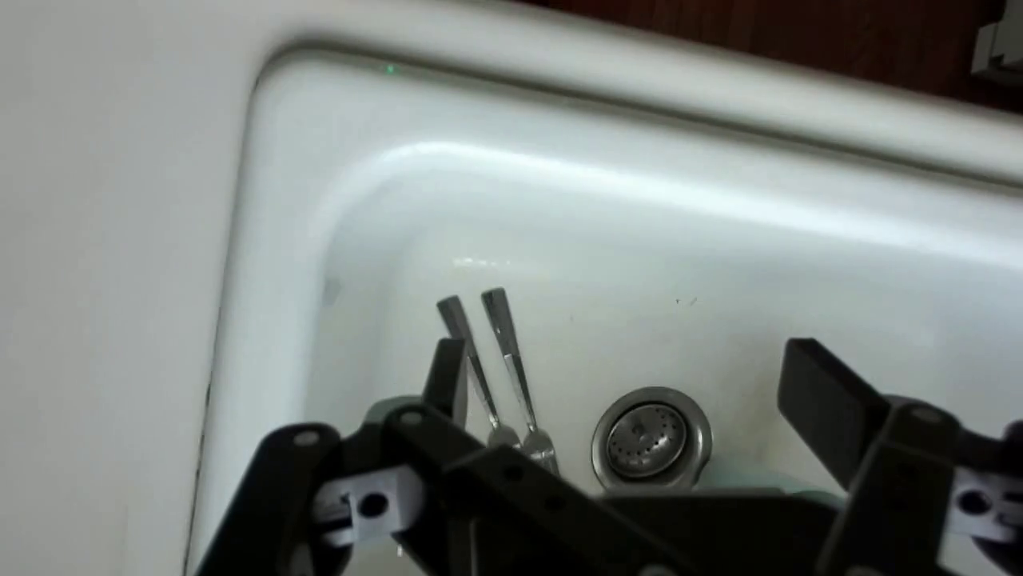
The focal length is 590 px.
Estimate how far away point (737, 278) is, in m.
0.51
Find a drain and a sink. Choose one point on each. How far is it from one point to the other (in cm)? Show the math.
Drain: at (646, 441), depth ≈ 54.1 cm
Sink: at (512, 121), depth ≈ 28.7 cm
Gap across the image ≈ 25.3 cm
Depth gap = 54.1 − 28.7 = 25.4 cm
Distance = √(gap across the image² + depth gap²) = √(25.3² + 25.4²) = 35.9 cm
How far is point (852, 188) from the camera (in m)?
0.31
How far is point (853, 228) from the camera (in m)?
0.32
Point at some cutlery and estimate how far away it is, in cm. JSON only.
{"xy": [504, 332], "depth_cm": 49.2}
